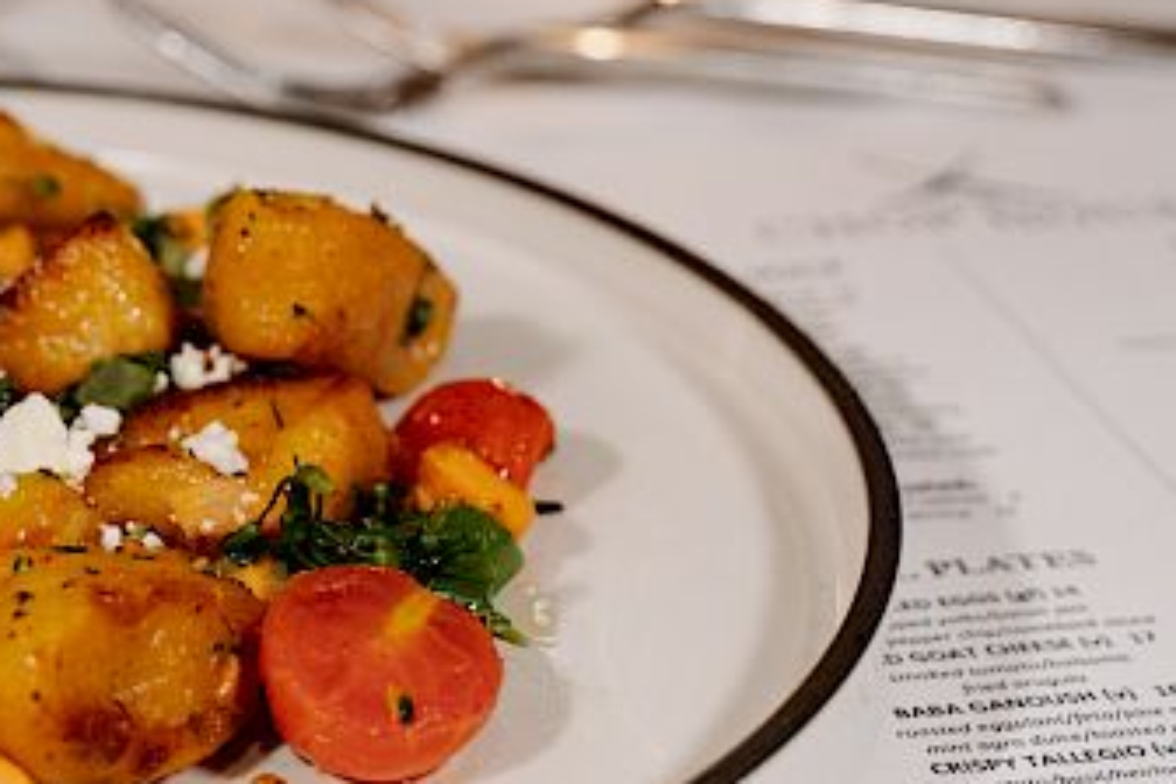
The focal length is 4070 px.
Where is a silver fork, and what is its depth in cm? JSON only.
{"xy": [544, 54], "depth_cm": 74.8}
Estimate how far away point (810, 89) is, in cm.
73.8
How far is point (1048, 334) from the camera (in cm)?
65.1
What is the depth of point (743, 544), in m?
0.566
